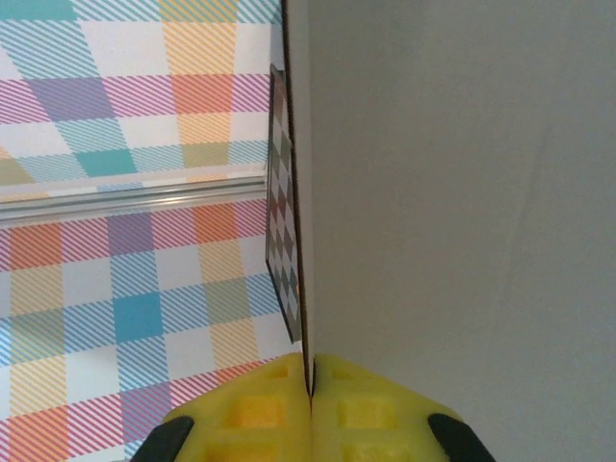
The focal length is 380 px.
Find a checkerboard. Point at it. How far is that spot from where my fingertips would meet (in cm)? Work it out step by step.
Where the fingertips would meet: pixel (309, 374), depth ≈ 9.3 cm
Checkerboard: pixel (281, 247), depth ≈ 55.8 cm
Ahead = object depth - fingertip depth = 55.8 - 9.3 = 46.5 cm
Right of the fingertips ≈ -3.4 cm
Down from the fingertips ≈ -1.2 cm
Straight-line distance = √(ahead² + right² + down²) = √(46.5² + (-3.4)² + (-1.2)²) = 46.6 cm
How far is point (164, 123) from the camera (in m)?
0.615
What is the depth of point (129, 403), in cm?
68.6
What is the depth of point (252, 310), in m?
0.789
